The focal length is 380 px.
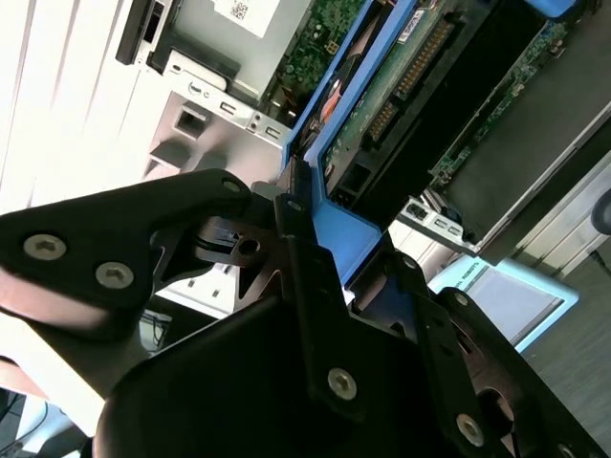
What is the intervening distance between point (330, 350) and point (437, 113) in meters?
0.082

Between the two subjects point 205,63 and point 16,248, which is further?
point 205,63

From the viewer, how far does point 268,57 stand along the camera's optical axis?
0.274 metres

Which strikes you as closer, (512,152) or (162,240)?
(162,240)

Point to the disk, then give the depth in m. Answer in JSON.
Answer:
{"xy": [382, 106], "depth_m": 0.121}

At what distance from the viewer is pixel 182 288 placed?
579mm

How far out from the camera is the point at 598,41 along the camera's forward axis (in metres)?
0.351

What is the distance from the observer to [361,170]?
5.03 inches

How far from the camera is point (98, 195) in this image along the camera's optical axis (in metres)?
0.082

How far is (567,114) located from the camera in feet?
1.076

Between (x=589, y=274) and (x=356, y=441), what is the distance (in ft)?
6.368

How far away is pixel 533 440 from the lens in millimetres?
85

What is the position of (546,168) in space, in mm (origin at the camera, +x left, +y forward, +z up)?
(-201, 312, 50)

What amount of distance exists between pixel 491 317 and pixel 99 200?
608mm

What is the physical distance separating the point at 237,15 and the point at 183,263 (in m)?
0.224

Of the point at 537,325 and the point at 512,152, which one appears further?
the point at 537,325

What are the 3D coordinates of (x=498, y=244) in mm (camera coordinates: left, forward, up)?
(-175, 342, -14)

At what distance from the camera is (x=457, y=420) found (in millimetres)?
71
